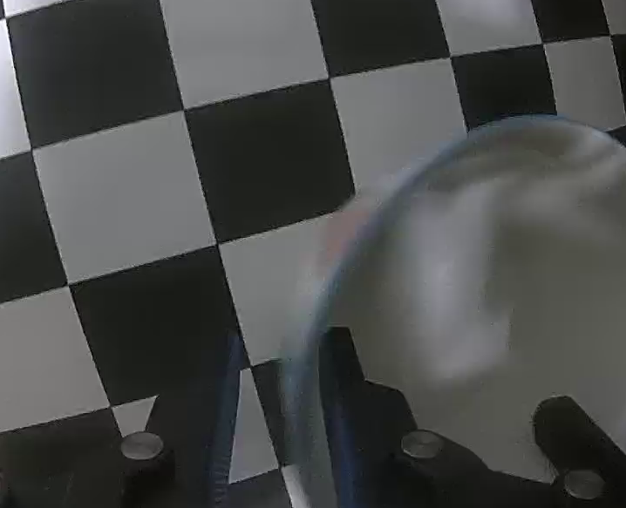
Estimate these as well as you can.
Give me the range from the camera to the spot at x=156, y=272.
~14.0 cm

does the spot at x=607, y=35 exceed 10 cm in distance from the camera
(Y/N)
Y

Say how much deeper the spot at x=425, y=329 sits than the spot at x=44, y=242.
~4.2 cm

